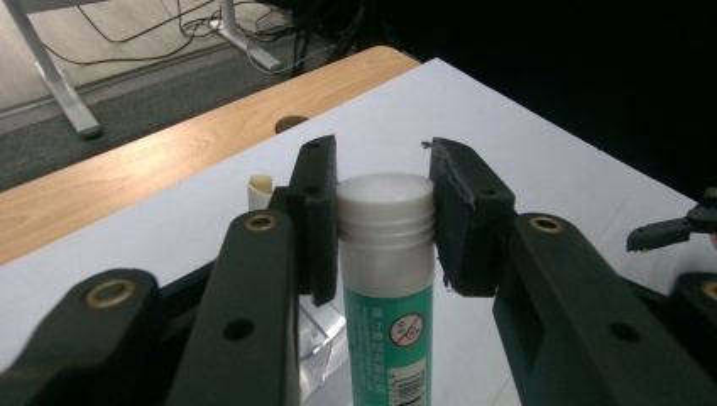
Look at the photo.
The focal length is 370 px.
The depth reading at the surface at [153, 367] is 6 cm.
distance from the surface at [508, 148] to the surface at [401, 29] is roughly 101 cm
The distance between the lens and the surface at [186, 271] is 27 cm.
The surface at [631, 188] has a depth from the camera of 40 cm.
